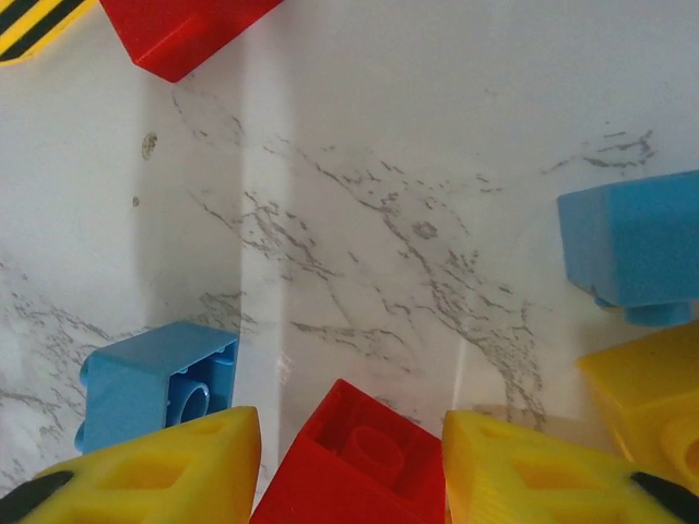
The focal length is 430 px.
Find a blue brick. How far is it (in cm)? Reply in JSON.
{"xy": [153, 384], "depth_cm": 8.7}
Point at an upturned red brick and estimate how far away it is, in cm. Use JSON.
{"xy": [355, 464], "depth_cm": 9.3}
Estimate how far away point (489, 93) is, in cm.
9.6
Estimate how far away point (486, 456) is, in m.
0.069
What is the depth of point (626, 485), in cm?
6.0
